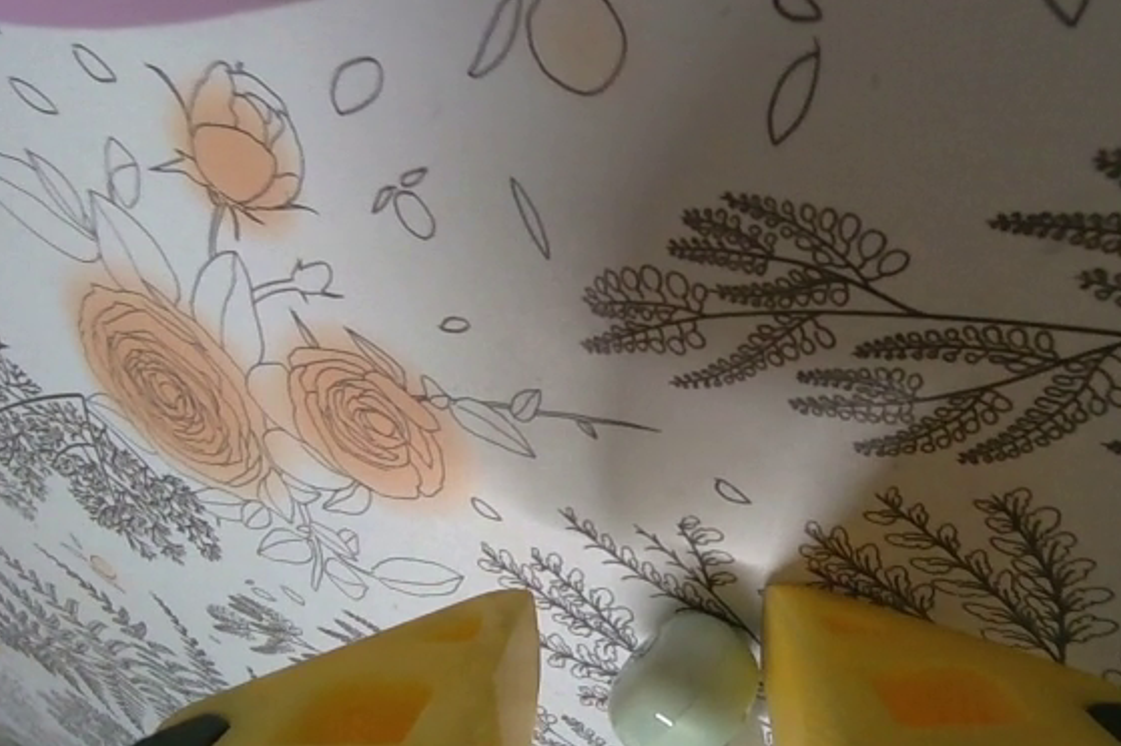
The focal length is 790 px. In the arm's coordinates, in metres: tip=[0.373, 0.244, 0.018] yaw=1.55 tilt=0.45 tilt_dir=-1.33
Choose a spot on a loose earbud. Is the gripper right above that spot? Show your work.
Loose earbud: at (686, 696)
Where the gripper would land: (663, 600)
Offset right in the picture ≈ 0.006 m
Offset up in the picture ≈ -0.005 m
Picture right, in the arm's axes = (cos(yaw), sin(yaw)) = (cos(1.55), sin(1.55)) = (0.021, 1.000)
Picture up, in the arm's axes = (-sin(yaw), cos(yaw)) = (-1.000, 0.021)
Move = offset right × picture right + offset up × picture up = 0.006 × (0.021, 1.000) + (-0.005) × (-1.000, 0.021) = (0.005, 0.006) m
New position = tip + move = (0.373, 0.244) + (0.005, 0.006) = (0.378, 0.250) m
Length of the move = √(0.005² + 0.006²) = 0.008 m
Lined up (within 0.02 m)? 0.008 < 0.02, so yes
